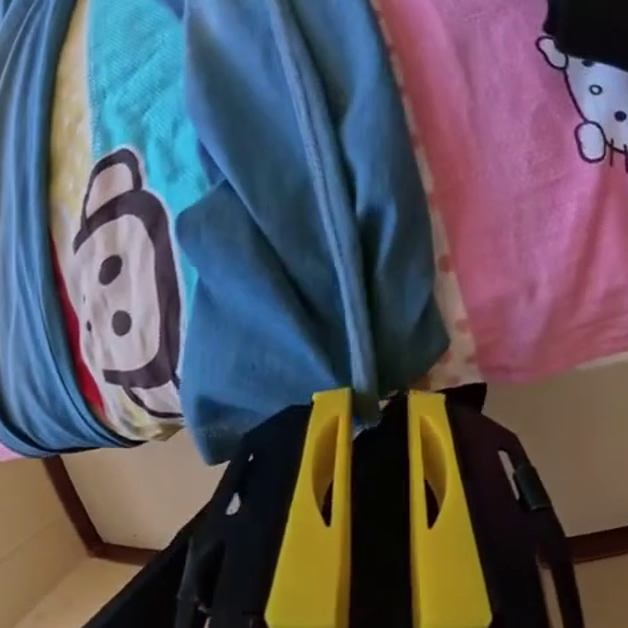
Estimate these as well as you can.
Query: Give me the range from the camera to pixel <123, 174>.
Result: about 23.8 centimeters
Query: What depth does the camera see pixel <56, 326> at?
Result: about 26.7 centimeters
Query: depth from camera for pixel <246, 174>
Result: about 16.4 centimeters
